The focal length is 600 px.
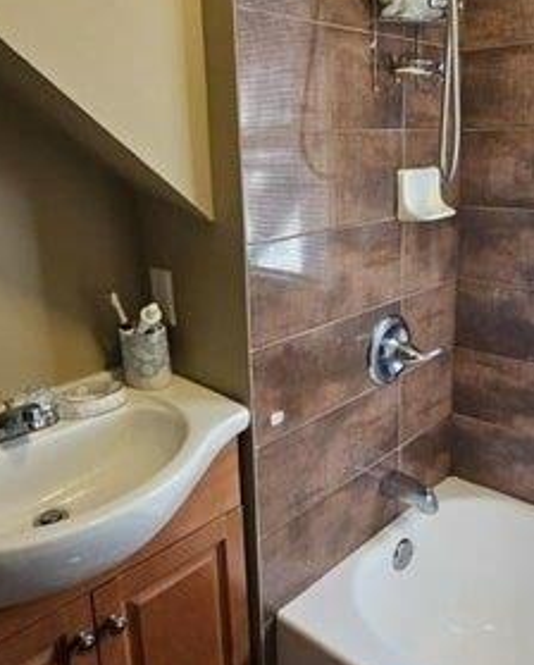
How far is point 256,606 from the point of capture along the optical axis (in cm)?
147

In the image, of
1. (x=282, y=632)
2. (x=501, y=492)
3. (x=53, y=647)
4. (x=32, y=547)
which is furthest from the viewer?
(x=501, y=492)

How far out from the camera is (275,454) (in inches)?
54.1

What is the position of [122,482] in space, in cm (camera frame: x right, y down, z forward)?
(-28, 28, 131)

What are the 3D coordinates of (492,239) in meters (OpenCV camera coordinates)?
(0.64, -0.27, 1.63)

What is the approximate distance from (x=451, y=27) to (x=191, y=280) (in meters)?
0.83

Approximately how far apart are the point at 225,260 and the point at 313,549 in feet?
2.46

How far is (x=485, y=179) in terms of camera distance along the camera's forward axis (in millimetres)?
1586

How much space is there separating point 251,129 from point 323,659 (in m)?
1.10

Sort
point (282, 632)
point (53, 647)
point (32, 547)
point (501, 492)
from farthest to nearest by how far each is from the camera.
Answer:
point (501, 492) > point (282, 632) > point (53, 647) > point (32, 547)

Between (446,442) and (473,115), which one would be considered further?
(446,442)

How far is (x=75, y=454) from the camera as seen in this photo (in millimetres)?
1294

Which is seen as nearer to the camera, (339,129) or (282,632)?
(339,129)

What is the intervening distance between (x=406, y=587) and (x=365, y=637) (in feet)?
1.28

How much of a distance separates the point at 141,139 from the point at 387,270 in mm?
709

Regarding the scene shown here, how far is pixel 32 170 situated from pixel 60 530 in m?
0.72

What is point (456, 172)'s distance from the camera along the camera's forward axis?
1.60m

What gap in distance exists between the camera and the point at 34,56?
0.94m

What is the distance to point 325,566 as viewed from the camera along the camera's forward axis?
1.58 meters

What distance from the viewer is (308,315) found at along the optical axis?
1.33 meters

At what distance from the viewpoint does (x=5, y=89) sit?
1.18m

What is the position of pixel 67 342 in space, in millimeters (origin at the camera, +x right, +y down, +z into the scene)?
(-437, 3, 1412)

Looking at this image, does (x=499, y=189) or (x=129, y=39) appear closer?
(x=129, y=39)
